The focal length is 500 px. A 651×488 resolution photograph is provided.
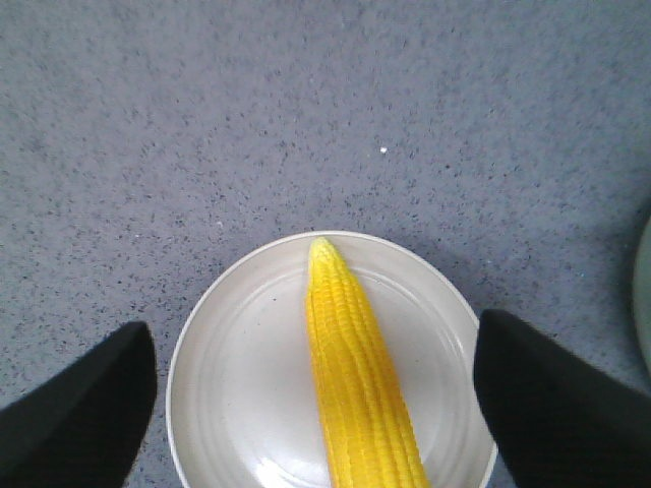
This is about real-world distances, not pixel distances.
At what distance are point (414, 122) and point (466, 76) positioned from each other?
2.29 inches

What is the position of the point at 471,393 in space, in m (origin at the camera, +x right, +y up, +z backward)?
(0.093, -0.101, -0.303)

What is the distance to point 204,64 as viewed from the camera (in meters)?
0.417

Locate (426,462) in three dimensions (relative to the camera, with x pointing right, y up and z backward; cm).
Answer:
(6.6, -14.0, -30.0)

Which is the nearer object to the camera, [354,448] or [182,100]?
[354,448]

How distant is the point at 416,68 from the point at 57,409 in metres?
0.378

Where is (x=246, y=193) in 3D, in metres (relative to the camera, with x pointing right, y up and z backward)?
(-0.049, 0.022, -0.374)

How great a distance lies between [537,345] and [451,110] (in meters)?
0.316

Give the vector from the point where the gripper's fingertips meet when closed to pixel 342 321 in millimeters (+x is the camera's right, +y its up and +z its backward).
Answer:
(16, -27, -172)

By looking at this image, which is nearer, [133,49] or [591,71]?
[591,71]

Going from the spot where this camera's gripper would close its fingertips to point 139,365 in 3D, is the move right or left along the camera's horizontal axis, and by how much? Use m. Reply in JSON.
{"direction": "left", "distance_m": 0.038}

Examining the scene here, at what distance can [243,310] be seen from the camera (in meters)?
0.330

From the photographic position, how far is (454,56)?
0.407 meters

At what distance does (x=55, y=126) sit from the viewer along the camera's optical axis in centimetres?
40.4

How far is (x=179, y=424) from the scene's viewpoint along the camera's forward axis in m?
0.298

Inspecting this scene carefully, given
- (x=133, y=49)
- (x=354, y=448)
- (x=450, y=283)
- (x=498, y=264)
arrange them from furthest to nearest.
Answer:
(x=133, y=49) → (x=498, y=264) → (x=450, y=283) → (x=354, y=448)

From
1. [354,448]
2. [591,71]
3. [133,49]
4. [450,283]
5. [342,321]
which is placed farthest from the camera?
[133,49]

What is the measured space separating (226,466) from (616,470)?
271 mm

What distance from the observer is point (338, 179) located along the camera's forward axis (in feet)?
1.226

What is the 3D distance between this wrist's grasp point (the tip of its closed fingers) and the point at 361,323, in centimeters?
17.7

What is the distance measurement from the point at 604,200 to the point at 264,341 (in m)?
0.253

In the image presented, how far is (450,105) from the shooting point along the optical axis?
391 mm

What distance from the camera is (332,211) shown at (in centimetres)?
36.5

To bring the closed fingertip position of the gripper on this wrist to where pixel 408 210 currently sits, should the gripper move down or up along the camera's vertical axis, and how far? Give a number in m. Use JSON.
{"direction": "up", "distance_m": 0.039}

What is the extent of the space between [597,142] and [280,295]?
25.5 centimetres

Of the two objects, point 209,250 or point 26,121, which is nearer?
point 209,250

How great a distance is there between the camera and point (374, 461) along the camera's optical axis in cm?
26.0
